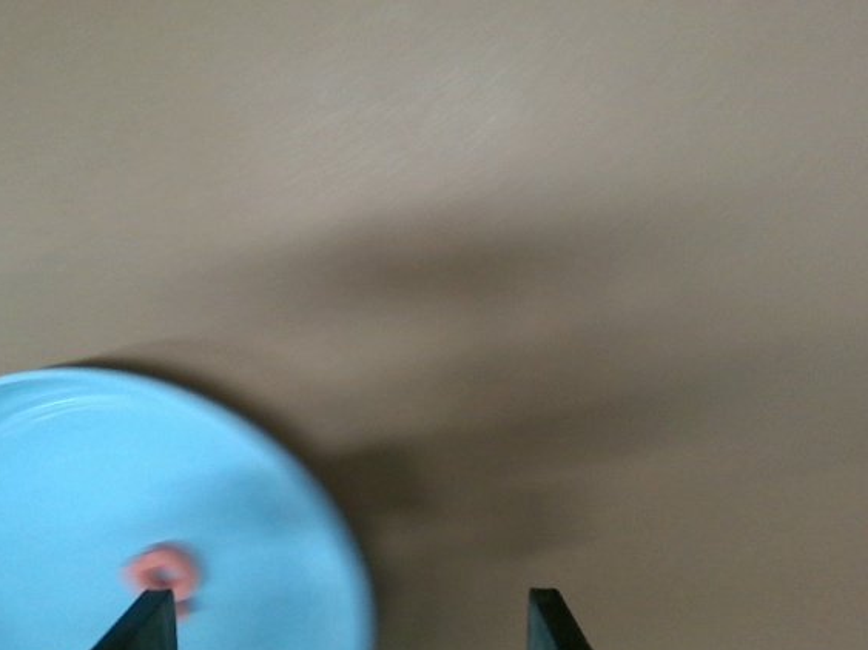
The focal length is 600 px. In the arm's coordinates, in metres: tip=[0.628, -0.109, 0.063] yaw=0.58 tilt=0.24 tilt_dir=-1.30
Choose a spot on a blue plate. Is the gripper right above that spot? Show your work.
Blue plate: pixel (39, 478)
Spot straight below the gripper: (379, 472)
Error right in the picture ≈ -0.137 m
Error up in the picture ≈ -0.001 m
Picture right, in the arm's axes = (cos(yaw), sin(yaw)) = (cos(0.58), sin(0.58)) = (0.836, 0.548)
Picture up, in the arm's axes = (-sin(yaw), cos(yaw)) = (-0.548, 0.836)
Move = error right × picture right + error up × picture up = -0.137 × (0.836, 0.548) + (-0.001) × (-0.548, 0.836) = (-0.114, -0.076) m
Target = tip + move = (0.628, -0.109) + (-0.114, -0.076) = (0.514, -0.185) m
Distance to move = √((-0.114)² + (-0.076)²) = 0.137 m
Lined up (within 0.02 m)? 0.137 ≥ 0.02, so no
